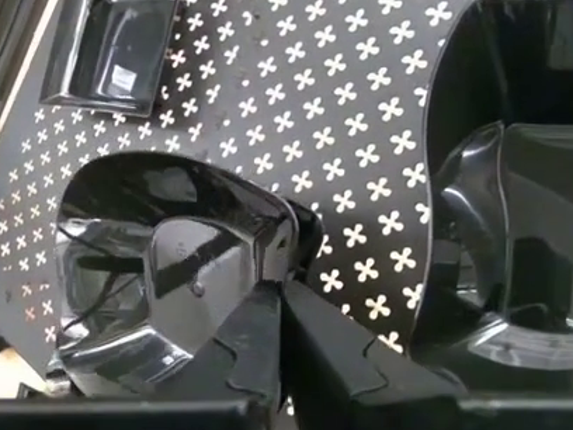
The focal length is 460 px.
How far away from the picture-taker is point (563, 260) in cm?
11.9

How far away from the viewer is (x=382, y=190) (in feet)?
0.466

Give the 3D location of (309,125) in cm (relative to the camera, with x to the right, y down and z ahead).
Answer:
(0.7, -3.0, 15.4)

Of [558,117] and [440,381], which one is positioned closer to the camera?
[440,381]

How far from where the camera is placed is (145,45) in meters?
0.186

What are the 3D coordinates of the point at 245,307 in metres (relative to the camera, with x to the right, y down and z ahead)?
(-0.008, 0.018, 0.088)

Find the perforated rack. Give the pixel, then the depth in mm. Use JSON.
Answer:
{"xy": [346, 177], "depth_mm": 147}

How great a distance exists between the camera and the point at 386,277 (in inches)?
5.43

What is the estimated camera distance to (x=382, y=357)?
69mm

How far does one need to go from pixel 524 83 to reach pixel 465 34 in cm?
2.2

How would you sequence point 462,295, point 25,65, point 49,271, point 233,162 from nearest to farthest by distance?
point 462,295, point 233,162, point 49,271, point 25,65

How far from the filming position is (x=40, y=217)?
196mm

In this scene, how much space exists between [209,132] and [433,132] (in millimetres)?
88

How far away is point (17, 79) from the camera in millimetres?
450

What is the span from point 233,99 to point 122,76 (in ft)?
0.189

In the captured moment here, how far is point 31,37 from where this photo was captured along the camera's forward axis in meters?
0.449

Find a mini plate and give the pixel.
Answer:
(156,270)

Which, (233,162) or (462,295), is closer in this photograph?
(462,295)
